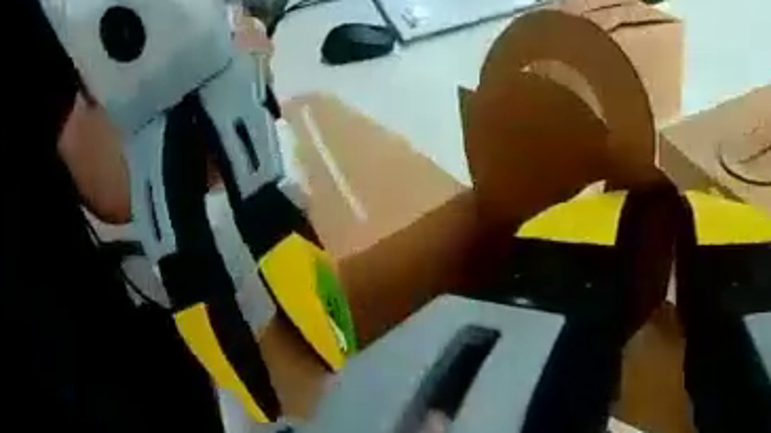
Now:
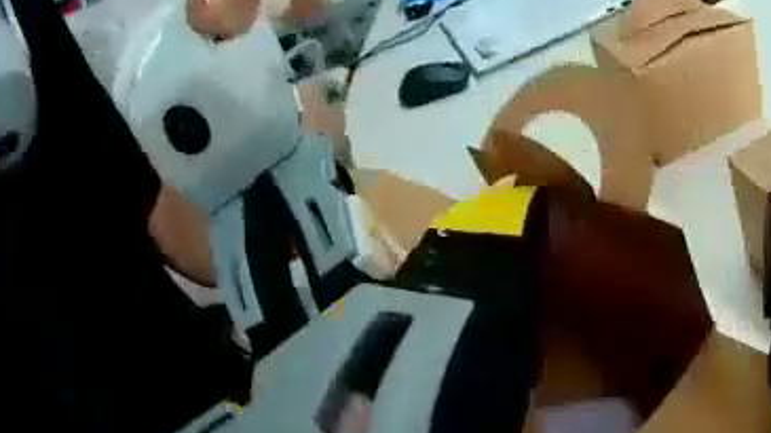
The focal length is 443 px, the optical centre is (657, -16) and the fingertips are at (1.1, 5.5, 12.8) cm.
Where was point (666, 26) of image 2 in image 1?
[602, 14]
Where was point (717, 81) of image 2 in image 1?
[644, 71]
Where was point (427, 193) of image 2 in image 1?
[362, 121]
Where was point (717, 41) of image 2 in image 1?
[649, 33]
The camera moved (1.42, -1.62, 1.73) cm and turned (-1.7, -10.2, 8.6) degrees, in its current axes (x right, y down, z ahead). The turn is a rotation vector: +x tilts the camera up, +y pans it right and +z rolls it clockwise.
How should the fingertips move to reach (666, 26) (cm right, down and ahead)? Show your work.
Match in image 1: (602, 14)
Lens distortion: small
Corrected for the turn = (602, 14) rotated by (1.7, 10.2, -8.6) degrees = (685, 3)
Shift in y = 3 - 26 = -23 px
Pixels from centre = 3 - (-16) = 19 px
Depth = (focal length * move down - pixels from centre * move ahead) / shift = (443 * (-1.62) - 19 * 1.73) / (-23) = (-717.66 - 32.87) / (-23) = -750.53 / (-23) = 32.6 cm
Right of the camera = (x - centre x) * depth / focal length = (666 - 657) * 32.6 / 443 = 0.7 cm
Down from the camera = (y - centre y) * depth / focal length = (26 - (-16)) * 32.6 / 443 = 3.1 cm
From the fingertips = (right, down, depth) - fingertips = (0.7, 3.1, 32.6) - (1.1, 5.5, 12.8) = (-0.4, -2.4, 19.8) cm
If I closed now, would that point be between the fingertips? no
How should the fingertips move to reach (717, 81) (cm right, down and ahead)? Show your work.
Match in image 1: (644, 71)
Lens distortion: small
Corrected for the turn = (644, 71) rotated by (1.7, 10.2, -8.6) degrees = (735, 54)
Shift in y = 54 - 81 = -27 px
Pixels from centre = 54 - (-16) = 70 px
Depth = (focal length * move down - pixels from centre * move ahead) / shift = (443 * (-1.62) - 70 * 1.73) / (-27) = (-717.66 - 121.1) / (-27) = -838.76 / (-27) = 31.1 cm
Right of the camera: about 4.3 cm
Down from the camera: about 7.0 cm
From the fingertips = (right, down, depth) - fingertips = (4.3, 7.0, 31.1) - (1.1, 5.5, 12.8) = (3.2, 1.5, 18.3) cm
If I closed now, would that point be between the fingertips? no
